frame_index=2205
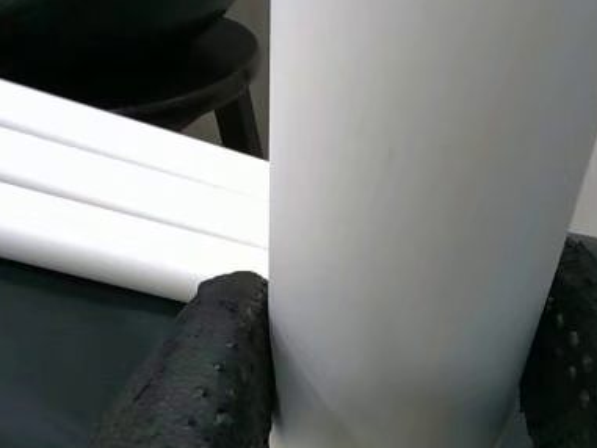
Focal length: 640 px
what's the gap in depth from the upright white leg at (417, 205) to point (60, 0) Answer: ~33.7 cm
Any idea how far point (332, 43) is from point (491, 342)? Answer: ~3.7 cm
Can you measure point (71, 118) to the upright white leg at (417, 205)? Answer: ~30.2 cm
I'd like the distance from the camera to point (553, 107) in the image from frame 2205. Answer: ~5.9 cm
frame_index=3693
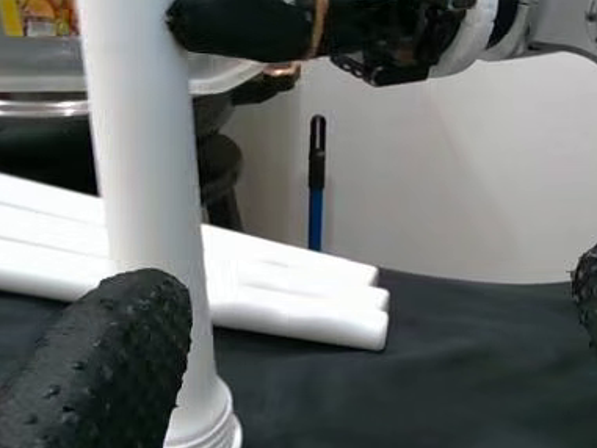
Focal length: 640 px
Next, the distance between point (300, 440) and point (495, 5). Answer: ~23.6 cm
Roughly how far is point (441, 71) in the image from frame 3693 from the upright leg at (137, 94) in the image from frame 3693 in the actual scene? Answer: ~12.3 cm
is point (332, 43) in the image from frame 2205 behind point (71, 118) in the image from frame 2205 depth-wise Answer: Nope
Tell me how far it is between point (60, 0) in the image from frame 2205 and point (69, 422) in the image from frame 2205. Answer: ~27.5 cm
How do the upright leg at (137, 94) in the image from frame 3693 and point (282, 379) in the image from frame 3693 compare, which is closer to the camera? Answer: The upright leg at (137, 94) in the image from frame 3693
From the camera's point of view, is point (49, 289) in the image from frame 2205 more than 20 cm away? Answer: Yep
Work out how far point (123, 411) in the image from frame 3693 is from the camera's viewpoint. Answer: ~7.3 cm
